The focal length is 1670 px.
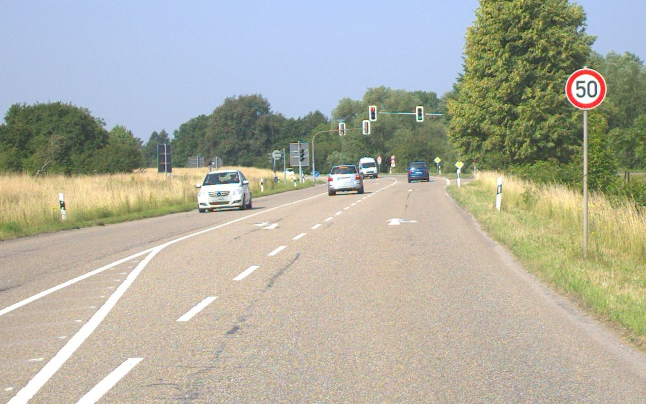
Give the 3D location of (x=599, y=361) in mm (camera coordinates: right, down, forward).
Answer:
(2148, 1235, 12958)

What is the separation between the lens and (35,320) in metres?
16.4

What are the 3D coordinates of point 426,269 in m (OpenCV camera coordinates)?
(1.50, 0.97, 24.22)

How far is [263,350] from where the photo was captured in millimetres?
13689

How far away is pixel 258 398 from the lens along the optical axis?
1093cm

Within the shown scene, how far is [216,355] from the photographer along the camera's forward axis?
1334cm

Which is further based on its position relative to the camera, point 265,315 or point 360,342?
point 265,315

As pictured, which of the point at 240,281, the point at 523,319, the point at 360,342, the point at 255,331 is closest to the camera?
the point at 360,342

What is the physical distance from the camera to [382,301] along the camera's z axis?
18.7 meters

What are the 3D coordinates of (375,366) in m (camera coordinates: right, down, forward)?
(0.40, 1.23, 12.63)

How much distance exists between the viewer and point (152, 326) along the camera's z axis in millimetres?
15750

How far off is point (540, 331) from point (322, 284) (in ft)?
21.5

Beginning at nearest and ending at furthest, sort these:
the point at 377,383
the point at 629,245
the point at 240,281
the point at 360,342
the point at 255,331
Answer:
the point at 377,383, the point at 360,342, the point at 255,331, the point at 240,281, the point at 629,245

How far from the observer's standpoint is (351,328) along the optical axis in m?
15.5

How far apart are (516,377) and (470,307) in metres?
5.72

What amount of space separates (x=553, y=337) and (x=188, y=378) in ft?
13.6

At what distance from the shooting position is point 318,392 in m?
11.2

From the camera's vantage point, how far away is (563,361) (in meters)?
13.0

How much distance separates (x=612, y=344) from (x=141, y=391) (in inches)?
191

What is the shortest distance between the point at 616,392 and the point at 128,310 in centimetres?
752

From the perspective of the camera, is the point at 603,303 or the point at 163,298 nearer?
the point at 603,303

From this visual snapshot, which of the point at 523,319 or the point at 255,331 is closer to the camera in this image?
the point at 255,331

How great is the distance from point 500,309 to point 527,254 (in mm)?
9853
